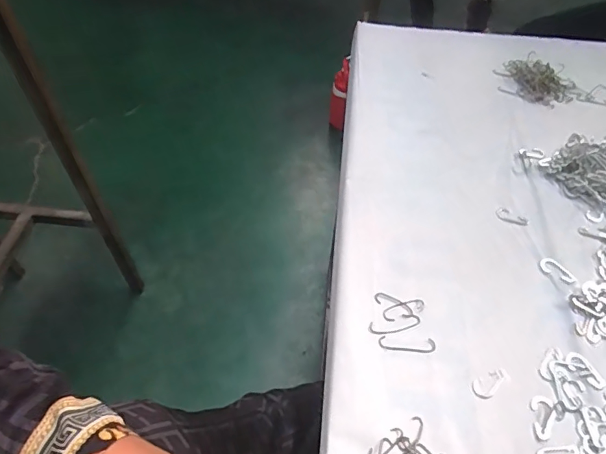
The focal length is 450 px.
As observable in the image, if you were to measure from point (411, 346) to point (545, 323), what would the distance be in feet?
0.459

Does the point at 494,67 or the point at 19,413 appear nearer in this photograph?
the point at 19,413

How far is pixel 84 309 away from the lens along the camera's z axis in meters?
1.347

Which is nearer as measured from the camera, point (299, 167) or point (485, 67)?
point (485, 67)

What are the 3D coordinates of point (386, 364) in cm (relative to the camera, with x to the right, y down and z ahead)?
(7.8, 12.8, 41.8)

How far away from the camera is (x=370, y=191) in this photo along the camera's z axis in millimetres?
554

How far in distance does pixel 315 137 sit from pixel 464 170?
130.5cm

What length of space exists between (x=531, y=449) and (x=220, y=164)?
1.365 metres

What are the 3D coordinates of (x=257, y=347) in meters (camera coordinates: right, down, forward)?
(-0.129, 0.340, 1.269)

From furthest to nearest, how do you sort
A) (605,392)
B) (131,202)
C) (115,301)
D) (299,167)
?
(299,167), (131,202), (115,301), (605,392)

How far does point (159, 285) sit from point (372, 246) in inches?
40.35

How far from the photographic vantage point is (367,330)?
0.438 m

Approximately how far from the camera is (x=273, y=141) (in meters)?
1.820

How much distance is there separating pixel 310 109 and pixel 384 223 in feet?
4.882

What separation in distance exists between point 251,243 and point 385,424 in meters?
1.132

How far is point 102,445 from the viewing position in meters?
0.256

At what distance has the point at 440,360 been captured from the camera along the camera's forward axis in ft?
1.392

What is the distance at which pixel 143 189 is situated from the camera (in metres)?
1.531

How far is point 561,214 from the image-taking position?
0.547 m

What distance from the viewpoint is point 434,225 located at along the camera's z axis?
0.530m

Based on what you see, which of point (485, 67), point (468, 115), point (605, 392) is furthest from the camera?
point (485, 67)

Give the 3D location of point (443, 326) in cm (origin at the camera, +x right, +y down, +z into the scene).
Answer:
(13.9, 9.8, 44.4)
